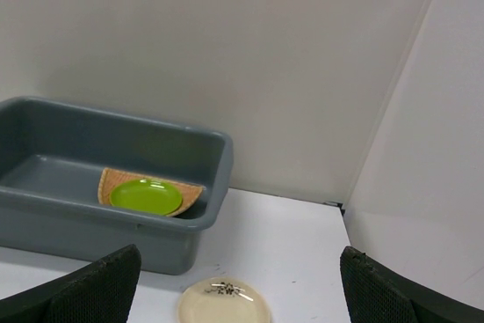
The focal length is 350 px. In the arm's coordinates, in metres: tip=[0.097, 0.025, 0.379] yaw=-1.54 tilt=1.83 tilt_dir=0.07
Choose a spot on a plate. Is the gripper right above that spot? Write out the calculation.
Plate: pixel (224, 316)
Spot straight below the gripper: below the image
Offset right in the image ≈ 0.018 m
Offset up in the image ≈ 0.249 m
Image right, in the arm's axes = (cos(yaw), sin(yaw)) = (cos(-1.54), sin(-1.54)) = (0.031, -1.000)
Image up, in the arm's axes = (-sin(yaw), cos(yaw)) = (1.000, 0.031)
Move = offset right × image right + offset up × image up = 0.018 × (0.031, -1.000) + 0.249 × (1.000, 0.031) = (0.250, -0.010) m
Target = tip + move = (0.097, 0.025) + (0.250, -0.010) = (0.347, 0.015) m
Length of the move = √(0.250² + (-0.010)²) = 0.250 m
Lined up (within 0.02 m)? 0.250 ≥ 0.02, so no
